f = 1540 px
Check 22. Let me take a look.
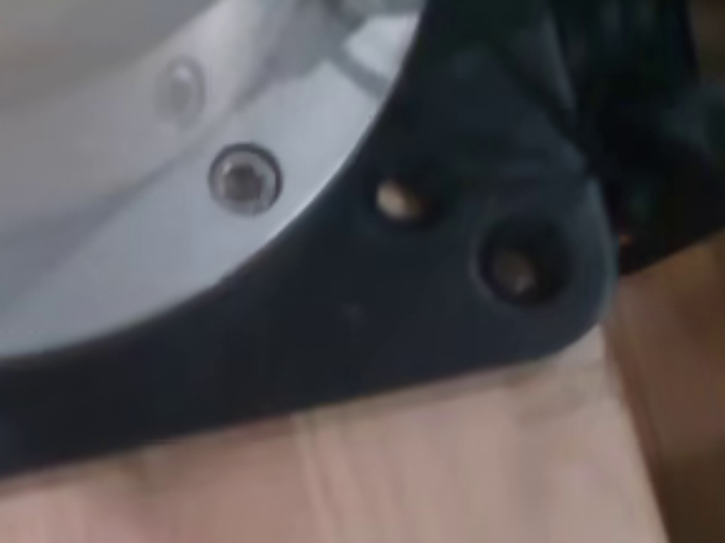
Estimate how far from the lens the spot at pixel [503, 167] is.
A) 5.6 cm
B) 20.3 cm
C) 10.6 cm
B

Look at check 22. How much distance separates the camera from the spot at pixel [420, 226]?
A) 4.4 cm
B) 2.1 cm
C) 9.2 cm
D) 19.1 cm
D

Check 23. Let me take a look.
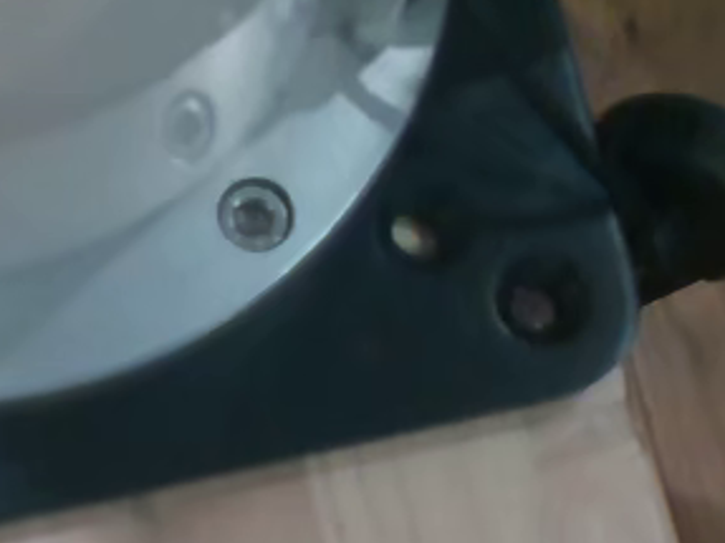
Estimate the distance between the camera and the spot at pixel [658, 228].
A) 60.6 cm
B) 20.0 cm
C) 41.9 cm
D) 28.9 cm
B

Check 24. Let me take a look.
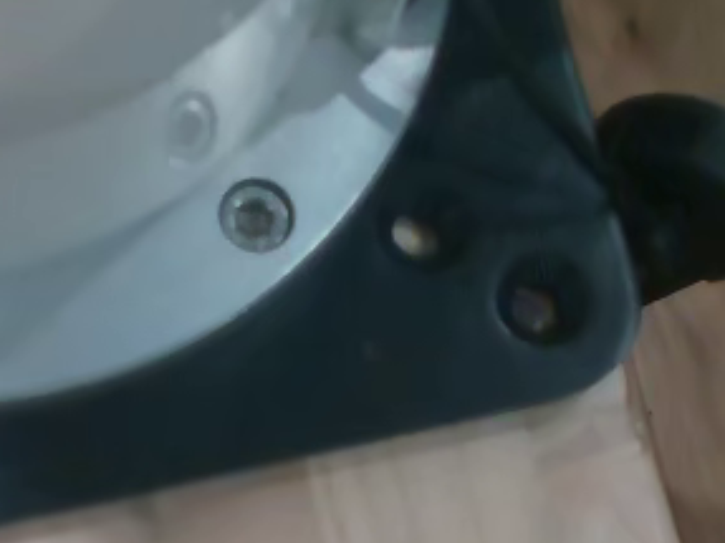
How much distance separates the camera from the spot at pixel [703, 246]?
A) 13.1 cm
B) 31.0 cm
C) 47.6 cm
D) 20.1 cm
D

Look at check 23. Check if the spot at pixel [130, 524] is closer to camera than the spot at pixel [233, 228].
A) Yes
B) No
B

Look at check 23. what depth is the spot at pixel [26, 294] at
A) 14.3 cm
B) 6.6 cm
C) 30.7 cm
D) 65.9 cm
A

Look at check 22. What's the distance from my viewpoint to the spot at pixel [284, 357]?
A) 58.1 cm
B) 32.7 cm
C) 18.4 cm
C

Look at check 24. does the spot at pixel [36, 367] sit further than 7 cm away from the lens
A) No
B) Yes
B

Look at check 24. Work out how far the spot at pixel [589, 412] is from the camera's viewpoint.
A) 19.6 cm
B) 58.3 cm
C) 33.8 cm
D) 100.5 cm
A

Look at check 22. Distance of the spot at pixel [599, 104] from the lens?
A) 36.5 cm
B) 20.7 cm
B

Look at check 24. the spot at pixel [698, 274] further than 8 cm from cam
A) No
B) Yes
B

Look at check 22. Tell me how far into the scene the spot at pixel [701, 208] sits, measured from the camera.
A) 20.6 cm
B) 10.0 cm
A

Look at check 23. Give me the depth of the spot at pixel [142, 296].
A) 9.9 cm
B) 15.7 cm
B

